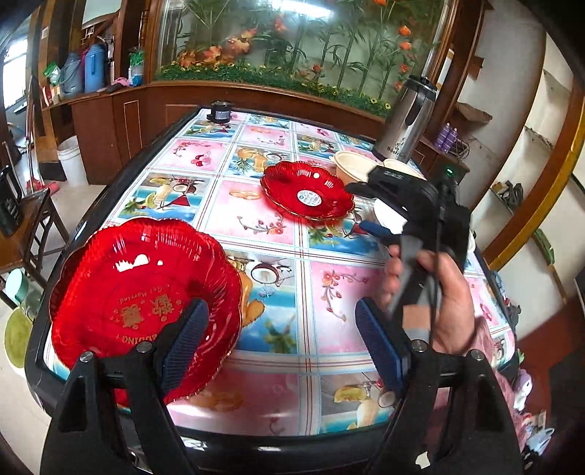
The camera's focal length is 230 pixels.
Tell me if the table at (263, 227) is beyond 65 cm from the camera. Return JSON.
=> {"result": false}
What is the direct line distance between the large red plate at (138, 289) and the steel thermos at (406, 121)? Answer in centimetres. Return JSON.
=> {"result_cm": 68.3}
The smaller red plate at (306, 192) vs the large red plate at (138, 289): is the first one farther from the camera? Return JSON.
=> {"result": true}
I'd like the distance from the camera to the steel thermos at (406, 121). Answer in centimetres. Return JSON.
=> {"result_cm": 48.5}
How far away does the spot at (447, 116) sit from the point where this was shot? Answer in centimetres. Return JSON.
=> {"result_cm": 111.0}
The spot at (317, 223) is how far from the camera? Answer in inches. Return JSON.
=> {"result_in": 13.7}
